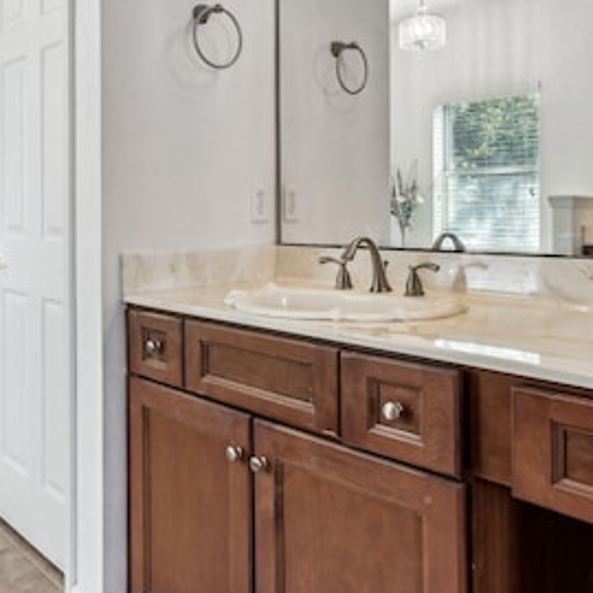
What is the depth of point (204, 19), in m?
1.890
